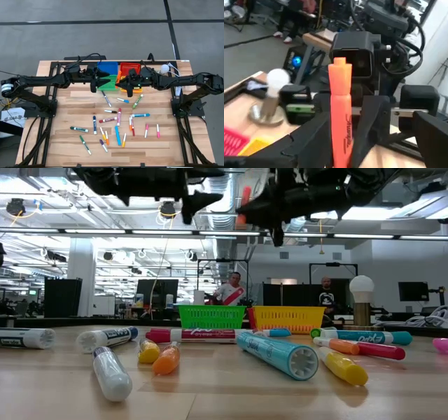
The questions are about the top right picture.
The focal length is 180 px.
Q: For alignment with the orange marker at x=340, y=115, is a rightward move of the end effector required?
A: No
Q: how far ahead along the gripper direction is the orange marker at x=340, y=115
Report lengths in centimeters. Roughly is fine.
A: 3 cm
